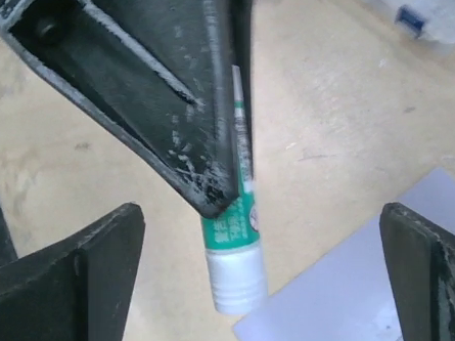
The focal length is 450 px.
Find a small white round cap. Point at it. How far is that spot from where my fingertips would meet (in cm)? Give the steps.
Where the fingertips would meet: at (261, 243), depth ≈ 14.8 cm
Small white round cap: at (235, 266), depth ≈ 14.4 cm
Ahead = object depth − fingertip depth = 14.4 − 14.8 = -0.4 cm
Right of the fingertips ≈ -0.8 cm
Down from the fingertips ≈ 0.7 cm
Distance = √(ahead² + right² + down²) = √((-0.4)² + (-0.8)² + 0.7²) = 1.1 cm
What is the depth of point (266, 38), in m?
0.44
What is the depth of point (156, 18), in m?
0.13
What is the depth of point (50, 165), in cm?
42.1
